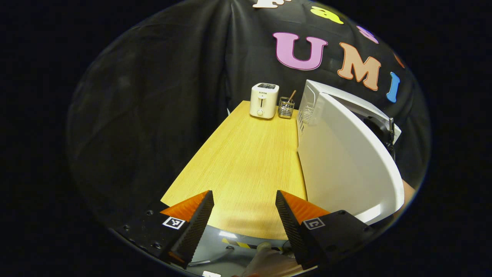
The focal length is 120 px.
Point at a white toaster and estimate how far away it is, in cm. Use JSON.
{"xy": [262, 104], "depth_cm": 55.9}
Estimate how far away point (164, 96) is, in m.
0.350
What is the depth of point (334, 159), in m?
0.188
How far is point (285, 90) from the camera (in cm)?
71.8
